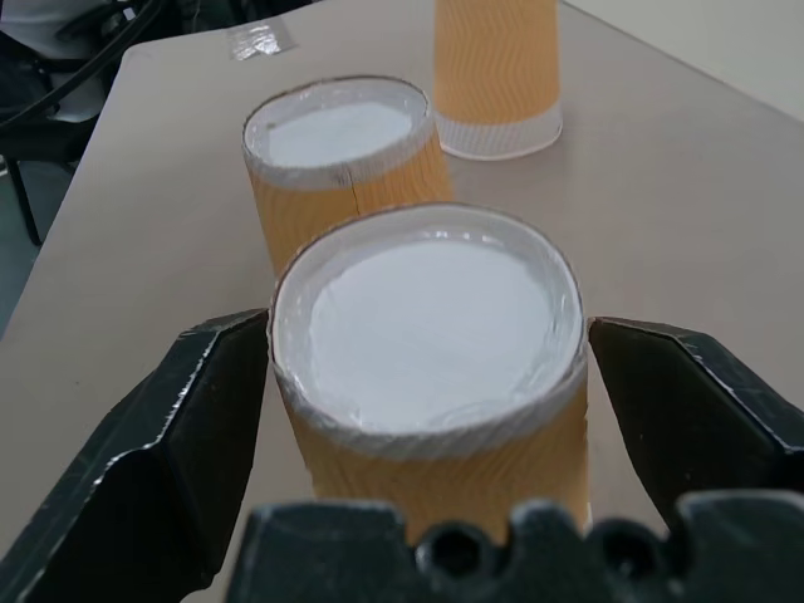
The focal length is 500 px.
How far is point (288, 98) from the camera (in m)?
0.15
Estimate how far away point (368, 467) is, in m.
0.07
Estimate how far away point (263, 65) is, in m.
0.44
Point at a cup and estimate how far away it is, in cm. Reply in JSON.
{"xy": [429, 336], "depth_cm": 7.9}
